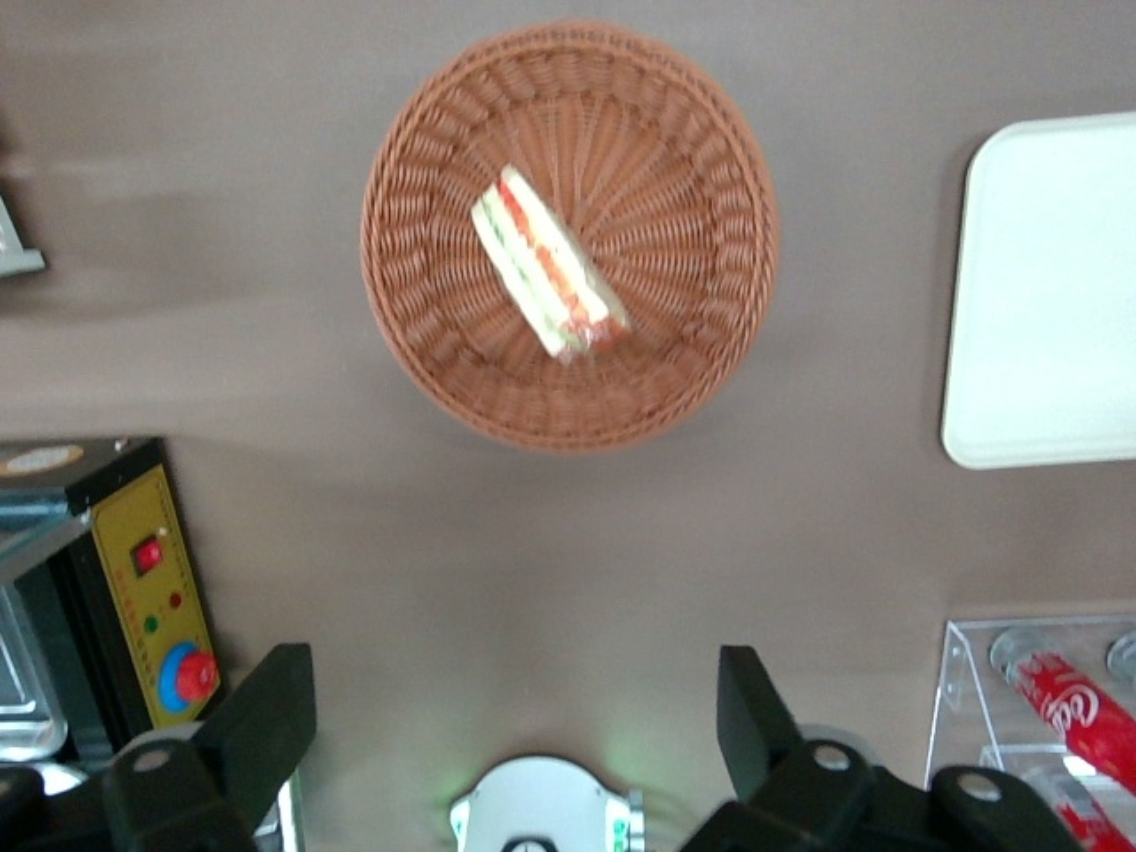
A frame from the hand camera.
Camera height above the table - 55.3cm
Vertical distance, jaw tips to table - 41.7cm
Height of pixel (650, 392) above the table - 3.5cm
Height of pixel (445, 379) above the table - 4.2cm
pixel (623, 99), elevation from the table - 1.5cm
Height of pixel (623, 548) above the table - 0.0cm
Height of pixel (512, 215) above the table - 5.6cm
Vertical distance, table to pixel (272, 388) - 0.0cm
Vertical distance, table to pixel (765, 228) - 5.9cm
